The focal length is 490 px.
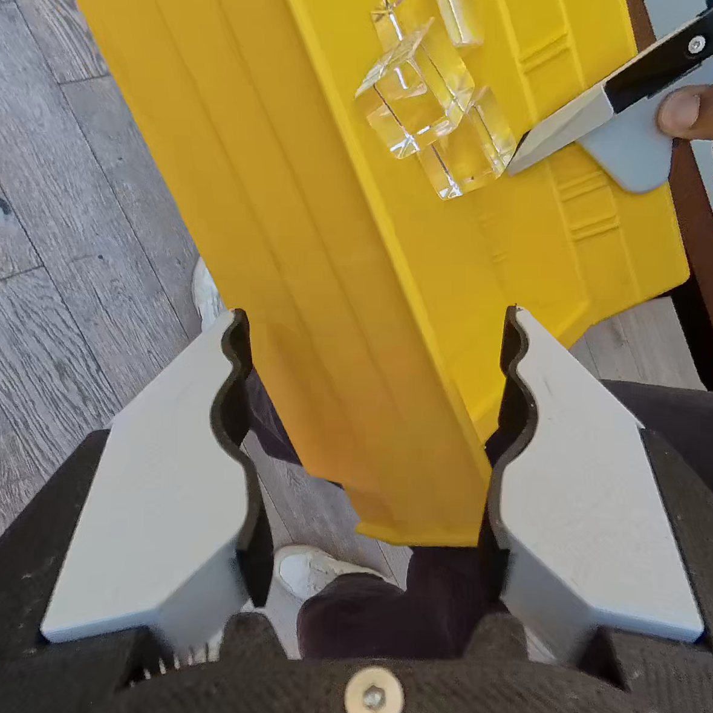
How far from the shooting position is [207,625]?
0.067 m

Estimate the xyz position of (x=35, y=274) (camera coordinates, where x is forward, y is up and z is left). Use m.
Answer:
(0.926, 0.147, 0.576)

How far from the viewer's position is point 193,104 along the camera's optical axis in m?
0.143

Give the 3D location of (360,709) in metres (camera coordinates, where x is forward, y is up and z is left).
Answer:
(0.050, -0.037, -0.001)

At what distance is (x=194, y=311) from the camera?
3.327 feet

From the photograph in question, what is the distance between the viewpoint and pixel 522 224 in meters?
0.280

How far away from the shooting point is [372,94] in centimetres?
23.5

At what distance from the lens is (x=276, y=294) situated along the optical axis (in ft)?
0.499

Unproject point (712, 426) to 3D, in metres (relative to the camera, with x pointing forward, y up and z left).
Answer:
(0.256, -0.039, -0.197)

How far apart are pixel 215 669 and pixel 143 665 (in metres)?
0.012

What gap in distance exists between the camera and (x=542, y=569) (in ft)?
0.213

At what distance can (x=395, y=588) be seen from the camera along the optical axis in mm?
456

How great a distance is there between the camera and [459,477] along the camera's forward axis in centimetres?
13.0
